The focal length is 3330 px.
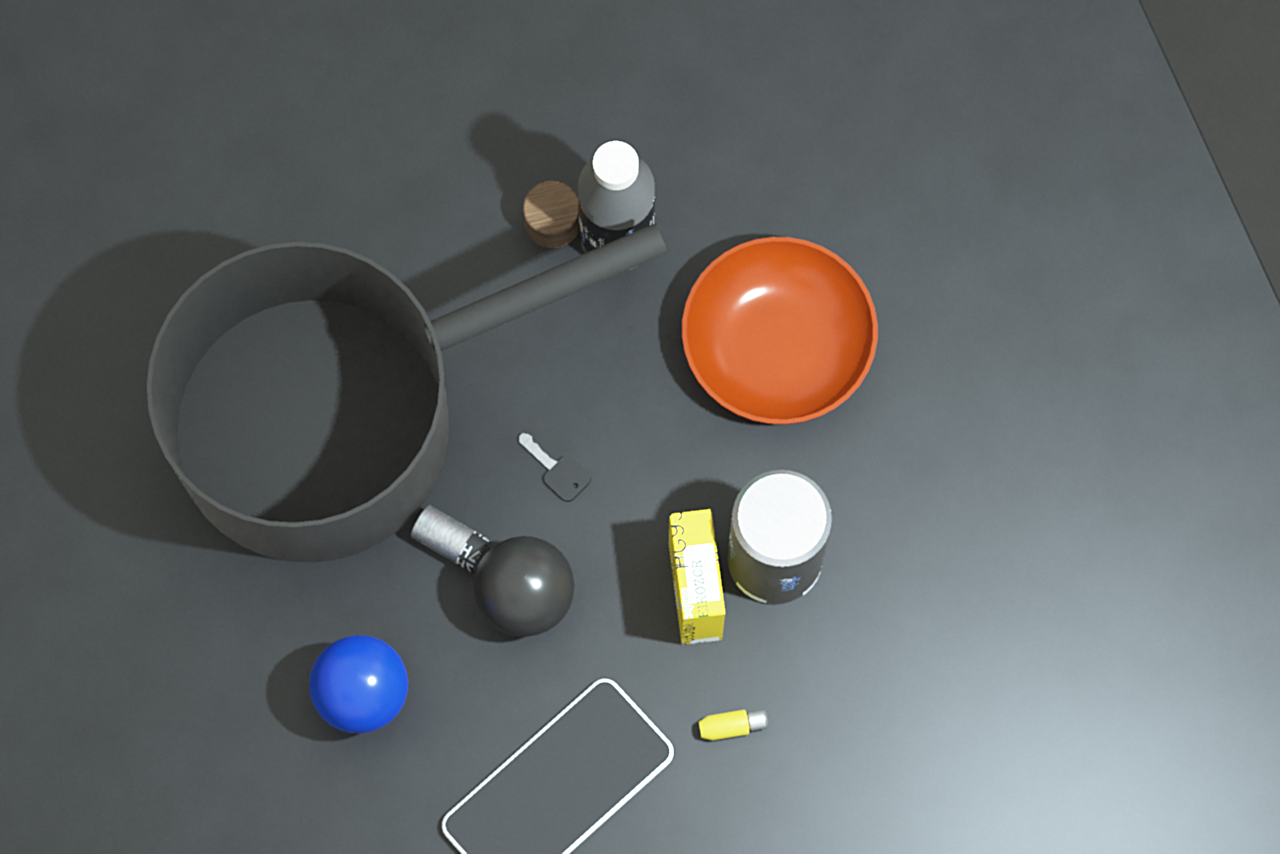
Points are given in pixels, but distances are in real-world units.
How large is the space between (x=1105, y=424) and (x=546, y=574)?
0.416 meters

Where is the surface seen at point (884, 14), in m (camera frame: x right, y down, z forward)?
(0.179, -0.302, 2.436)

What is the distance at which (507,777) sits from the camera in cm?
227.6

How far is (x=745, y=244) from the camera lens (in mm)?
2349

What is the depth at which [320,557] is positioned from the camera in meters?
2.312

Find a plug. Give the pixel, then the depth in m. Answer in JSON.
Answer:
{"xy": [732, 724], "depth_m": 2.277}

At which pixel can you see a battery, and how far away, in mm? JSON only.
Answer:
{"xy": [450, 538], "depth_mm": 2303}

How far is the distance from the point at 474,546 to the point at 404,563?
0.057 meters

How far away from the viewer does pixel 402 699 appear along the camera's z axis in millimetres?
2258

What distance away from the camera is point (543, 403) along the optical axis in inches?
92.76

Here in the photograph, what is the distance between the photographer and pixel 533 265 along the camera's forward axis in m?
2.384

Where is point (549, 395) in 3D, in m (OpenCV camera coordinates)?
(-0.064, -0.022, 2.358)

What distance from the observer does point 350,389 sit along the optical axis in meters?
2.355

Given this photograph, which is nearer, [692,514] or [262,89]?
[692,514]

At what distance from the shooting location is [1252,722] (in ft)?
7.528

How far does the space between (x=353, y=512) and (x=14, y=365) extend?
1.016 ft

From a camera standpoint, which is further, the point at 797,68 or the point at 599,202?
the point at 797,68

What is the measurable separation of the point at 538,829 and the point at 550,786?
31 mm
